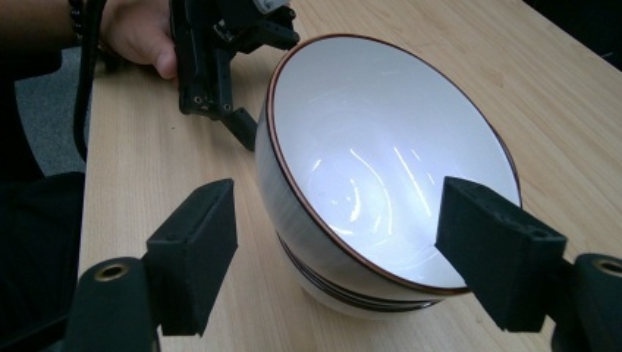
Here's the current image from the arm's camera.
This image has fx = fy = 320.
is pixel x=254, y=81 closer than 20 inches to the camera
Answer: yes
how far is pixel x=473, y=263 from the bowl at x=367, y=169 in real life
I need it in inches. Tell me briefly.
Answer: Straight line: 3.8 inches.
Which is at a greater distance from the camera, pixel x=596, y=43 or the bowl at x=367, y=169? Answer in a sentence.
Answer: Pixel x=596, y=43 lies farther out.
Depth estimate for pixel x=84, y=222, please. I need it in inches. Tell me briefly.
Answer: 8.7 inches from the camera.
